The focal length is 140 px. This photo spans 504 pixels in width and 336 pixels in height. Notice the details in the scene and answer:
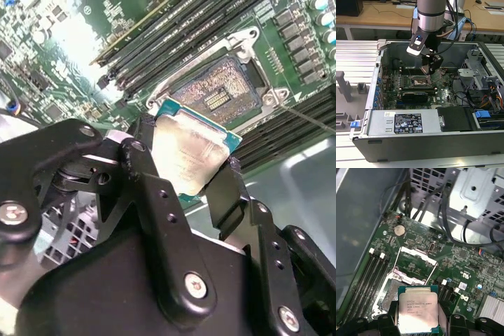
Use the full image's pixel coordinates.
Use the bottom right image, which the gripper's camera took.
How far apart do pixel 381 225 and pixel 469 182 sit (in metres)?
0.160

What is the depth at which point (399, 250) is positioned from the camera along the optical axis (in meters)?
0.253

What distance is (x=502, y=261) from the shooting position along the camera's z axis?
0.263m

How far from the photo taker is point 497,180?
0.619ft

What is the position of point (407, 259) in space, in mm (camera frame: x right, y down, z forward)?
(-22, 13, 253)

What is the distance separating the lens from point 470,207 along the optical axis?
181mm

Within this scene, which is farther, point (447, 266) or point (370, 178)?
point (447, 266)

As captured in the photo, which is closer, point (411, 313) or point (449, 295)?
point (411, 313)

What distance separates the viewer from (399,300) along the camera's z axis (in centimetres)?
15.1

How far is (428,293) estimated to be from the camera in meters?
0.155

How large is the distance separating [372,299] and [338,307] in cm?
6.3

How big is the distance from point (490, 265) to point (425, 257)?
0.395ft

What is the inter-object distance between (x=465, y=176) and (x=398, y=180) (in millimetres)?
128

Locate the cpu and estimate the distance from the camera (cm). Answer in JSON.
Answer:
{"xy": [417, 308], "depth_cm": 15.2}

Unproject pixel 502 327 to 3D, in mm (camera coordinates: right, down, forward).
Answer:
(57, 52, 98)

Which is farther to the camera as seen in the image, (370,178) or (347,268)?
(347,268)

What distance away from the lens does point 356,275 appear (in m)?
0.244

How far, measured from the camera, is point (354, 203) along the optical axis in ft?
0.493
